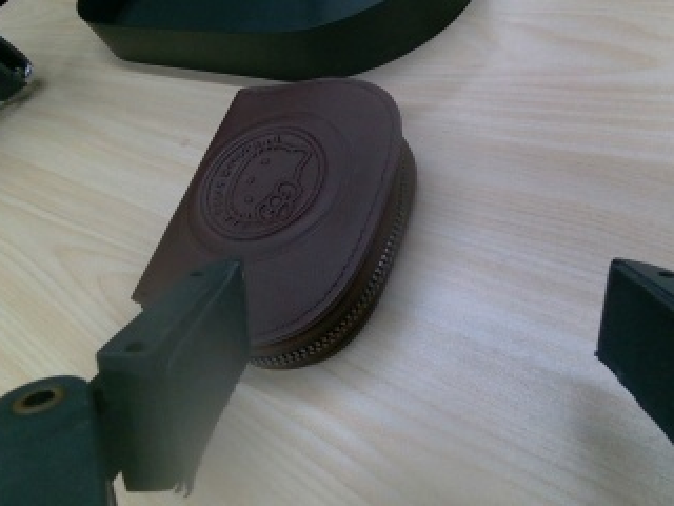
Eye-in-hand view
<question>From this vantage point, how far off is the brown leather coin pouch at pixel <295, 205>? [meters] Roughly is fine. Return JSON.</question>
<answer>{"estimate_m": 0.16}</answer>
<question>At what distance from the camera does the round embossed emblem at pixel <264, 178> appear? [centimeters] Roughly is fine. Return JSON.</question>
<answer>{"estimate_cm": 17}</answer>
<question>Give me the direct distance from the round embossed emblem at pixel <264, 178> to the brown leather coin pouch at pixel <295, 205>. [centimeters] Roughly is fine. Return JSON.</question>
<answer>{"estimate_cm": 2}</answer>
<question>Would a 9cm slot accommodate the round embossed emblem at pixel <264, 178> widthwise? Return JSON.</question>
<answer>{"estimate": true}</answer>
